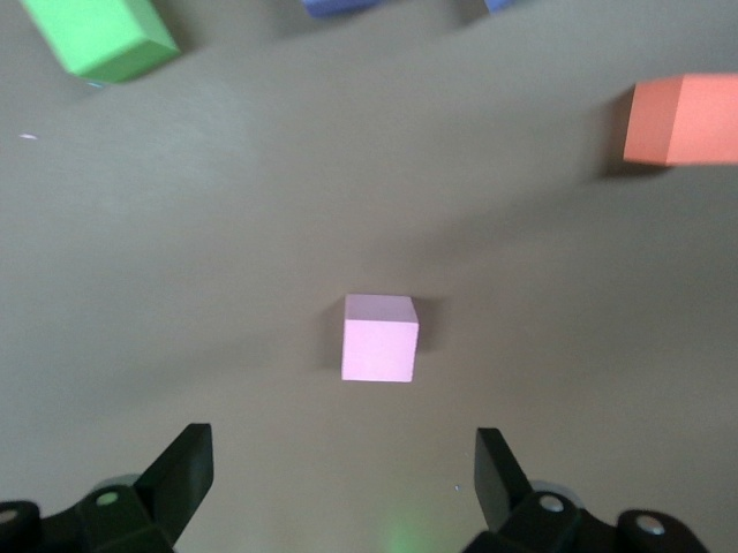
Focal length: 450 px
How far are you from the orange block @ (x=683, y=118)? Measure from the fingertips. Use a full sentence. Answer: The distance from the fingertips to the orange block @ (x=683, y=118) is 34.5 cm.
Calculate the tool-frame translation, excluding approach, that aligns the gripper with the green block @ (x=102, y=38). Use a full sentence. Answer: Aligning the claw with the green block @ (x=102, y=38) in the gripper frame takes 17.4 cm left and 21.5 cm up.
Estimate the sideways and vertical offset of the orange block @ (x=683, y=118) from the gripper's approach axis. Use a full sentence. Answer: Aligning the claw with the orange block @ (x=683, y=118) in the gripper's frame takes 24.1 cm right and 16.9 cm up.
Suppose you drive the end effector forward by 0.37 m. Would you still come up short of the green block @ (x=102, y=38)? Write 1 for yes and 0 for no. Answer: 0
